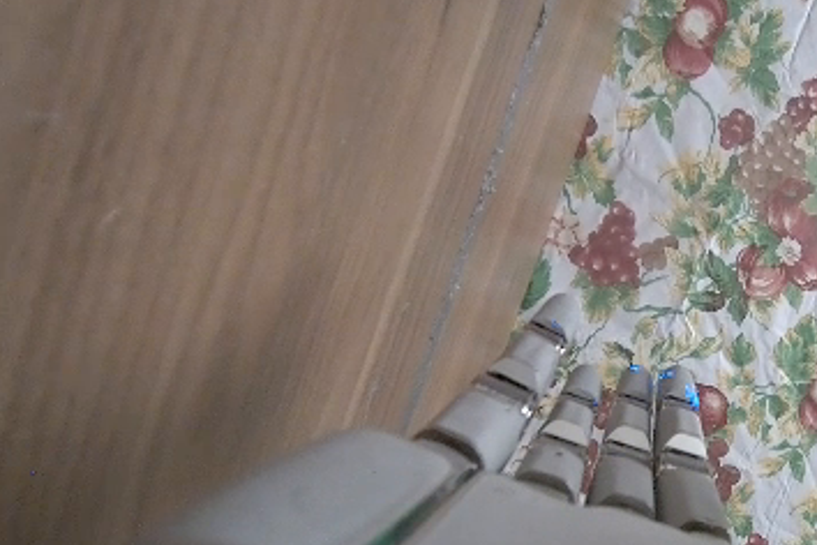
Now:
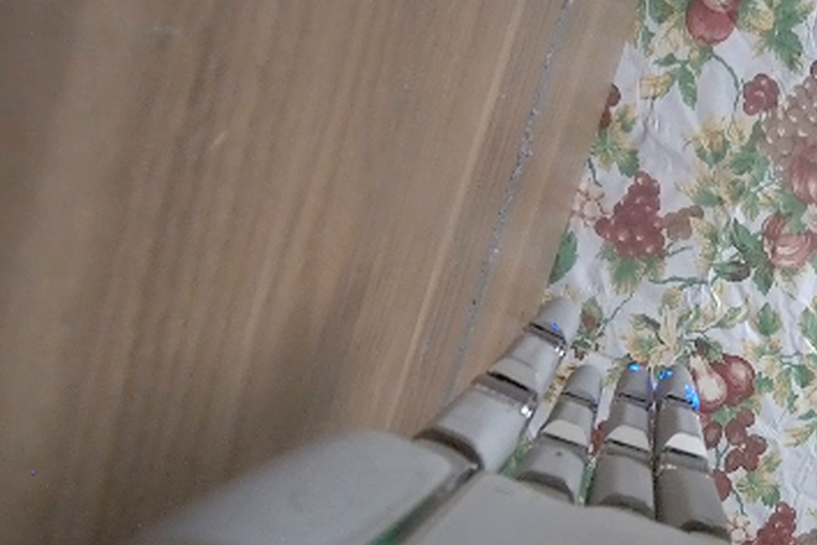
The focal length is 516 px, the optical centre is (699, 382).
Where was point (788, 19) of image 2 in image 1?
[764, 57]
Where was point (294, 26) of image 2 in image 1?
[202, 98]
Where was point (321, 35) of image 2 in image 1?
[237, 103]
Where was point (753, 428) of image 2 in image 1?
[726, 458]
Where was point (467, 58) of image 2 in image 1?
[416, 108]
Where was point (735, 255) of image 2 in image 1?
[709, 285]
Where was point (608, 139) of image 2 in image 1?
[584, 169]
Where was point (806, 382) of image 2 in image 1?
[780, 412]
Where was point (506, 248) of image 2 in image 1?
[469, 282]
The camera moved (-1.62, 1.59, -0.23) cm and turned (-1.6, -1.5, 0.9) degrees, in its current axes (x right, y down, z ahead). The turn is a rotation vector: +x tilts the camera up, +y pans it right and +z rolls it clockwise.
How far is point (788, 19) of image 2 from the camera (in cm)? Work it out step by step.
Same point in image 1: (764, 57)
Lens distortion: small, but non-square pixels can throw off triangulation
Estimated depth ≈ 58.3 cm
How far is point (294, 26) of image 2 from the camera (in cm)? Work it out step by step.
Same point in image 1: (202, 98)
Lens distortion: small, but non-square pixels can throw off triangulation
Estimated depth ≈ 12.3 cm
